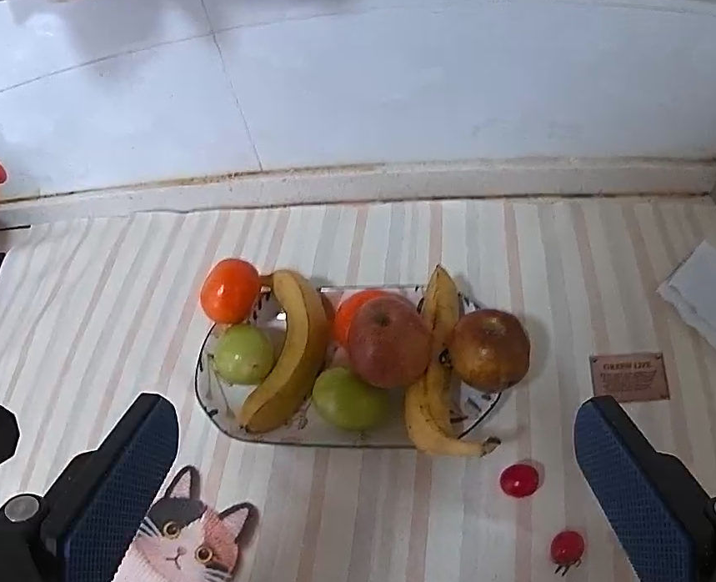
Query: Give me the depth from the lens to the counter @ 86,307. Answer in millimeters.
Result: 572 millimeters
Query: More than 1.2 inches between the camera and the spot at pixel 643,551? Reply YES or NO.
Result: YES
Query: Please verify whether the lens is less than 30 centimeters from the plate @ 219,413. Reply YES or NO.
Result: NO
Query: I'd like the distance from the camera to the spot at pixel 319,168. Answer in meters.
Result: 0.582 meters
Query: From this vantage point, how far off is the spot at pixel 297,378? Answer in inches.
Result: 17.1 inches
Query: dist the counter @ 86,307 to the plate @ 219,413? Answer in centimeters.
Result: 26.6 centimeters
